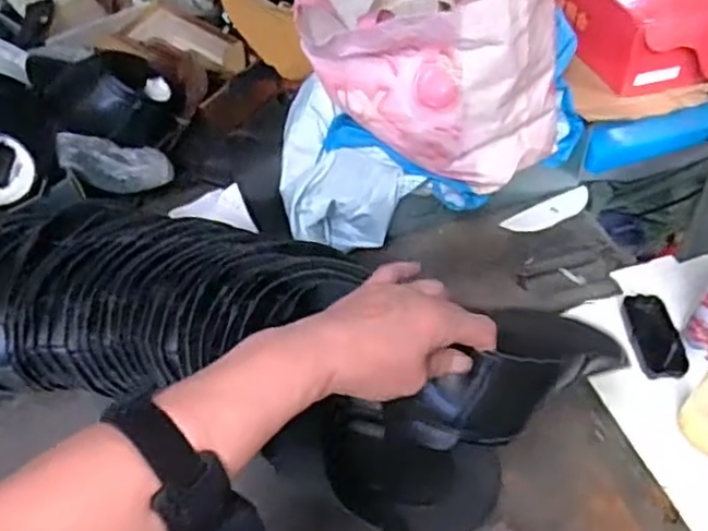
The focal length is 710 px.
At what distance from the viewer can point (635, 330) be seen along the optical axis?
31.25 inches

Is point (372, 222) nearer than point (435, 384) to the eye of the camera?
No

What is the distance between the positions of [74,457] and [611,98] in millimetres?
846

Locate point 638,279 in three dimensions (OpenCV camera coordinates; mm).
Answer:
(360, 18, 867)

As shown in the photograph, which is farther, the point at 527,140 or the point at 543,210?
the point at 543,210

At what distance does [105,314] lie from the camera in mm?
709

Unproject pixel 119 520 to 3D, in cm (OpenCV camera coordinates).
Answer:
(-10.0, 10.9, 31.0)

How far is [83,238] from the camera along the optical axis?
0.739 m

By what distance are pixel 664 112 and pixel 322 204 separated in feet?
1.677

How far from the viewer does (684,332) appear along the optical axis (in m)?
0.787

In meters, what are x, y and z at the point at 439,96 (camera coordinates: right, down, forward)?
(0.094, -0.186, 0.773)

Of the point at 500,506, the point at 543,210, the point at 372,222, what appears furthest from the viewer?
the point at 543,210

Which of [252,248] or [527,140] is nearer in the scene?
[252,248]

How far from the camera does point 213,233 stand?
0.753m

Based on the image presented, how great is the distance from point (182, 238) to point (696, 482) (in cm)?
58.2

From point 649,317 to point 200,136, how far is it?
685 millimetres

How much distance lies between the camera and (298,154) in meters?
0.921

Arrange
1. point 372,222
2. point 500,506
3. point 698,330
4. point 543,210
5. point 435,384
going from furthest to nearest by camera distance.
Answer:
point 543,210 → point 372,222 → point 698,330 → point 500,506 → point 435,384

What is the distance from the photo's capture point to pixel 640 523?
2.219 ft

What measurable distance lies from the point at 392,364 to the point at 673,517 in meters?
0.438

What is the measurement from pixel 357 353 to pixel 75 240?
444mm

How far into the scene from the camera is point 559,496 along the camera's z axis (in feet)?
2.299

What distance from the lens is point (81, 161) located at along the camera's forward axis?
3.025 feet
